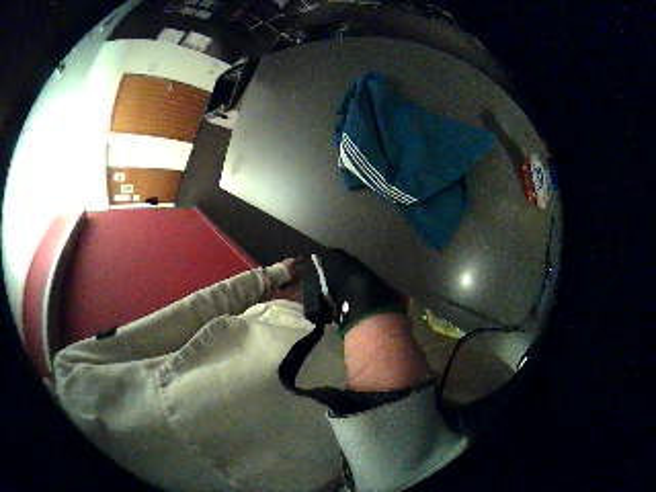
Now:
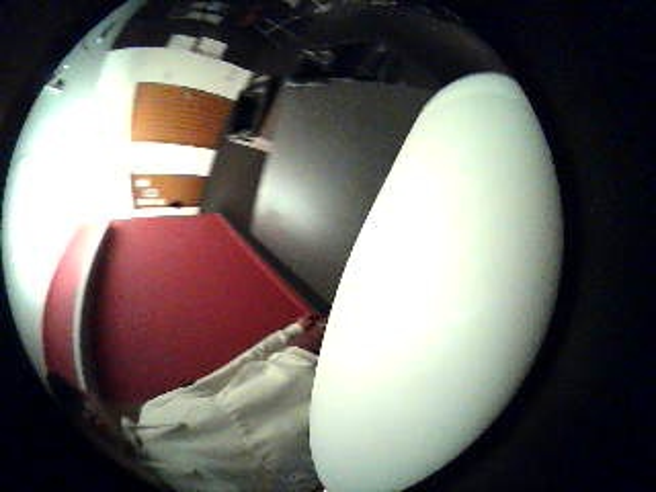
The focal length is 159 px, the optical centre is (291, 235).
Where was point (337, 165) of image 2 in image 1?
[304, 92]
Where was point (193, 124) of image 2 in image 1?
[172, 116]
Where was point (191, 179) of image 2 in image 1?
[167, 173]
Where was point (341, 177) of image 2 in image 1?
[308, 100]
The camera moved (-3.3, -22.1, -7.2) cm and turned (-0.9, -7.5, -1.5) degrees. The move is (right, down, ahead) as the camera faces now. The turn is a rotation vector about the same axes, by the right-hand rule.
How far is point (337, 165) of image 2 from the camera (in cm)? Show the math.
Same point in image 1: (304, 92)
Lens distortion: too large to triangulate
Depth by eye ~ 41.5 cm
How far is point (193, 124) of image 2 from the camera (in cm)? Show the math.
Same point in image 1: (172, 116)
Lens distortion: too large to triangulate
Depth by eye ~ 275.6 cm
